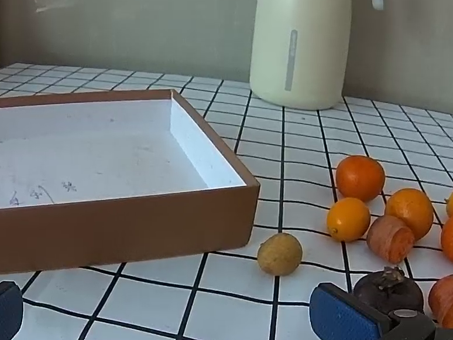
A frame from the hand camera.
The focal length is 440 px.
**To get the cream thermos jug centred in the shot as soon as possible, should the camera turn right or left?**
right

**If the dark fruit seen at (x=387, y=289) were pushed sideways until it fit snugly against the small yellow-brown fruit seen at (x=280, y=252), which way would it travel in the photo, left or right?**
left

**If the picture were gradually cropped from its right side, which of the dark fruit seen at (x=387, y=289) or the small yellow-brown fruit seen at (x=280, y=252) would survive longer?**
the small yellow-brown fruit

**For a loop over y counting up from 0 in top-left-origin pixel coordinates, which is reached first, the small yellow-brown fruit seen at (x=280, y=252) or the cream thermos jug?**
the cream thermos jug

**If detections are sorted by top-left-origin y in ascending order, which comes first, the cream thermos jug or the small yellow-brown fruit seen at (x=280, y=252)?**
the cream thermos jug

**Does dragging the cream thermos jug leftward take it away from the middle of the image?**
no

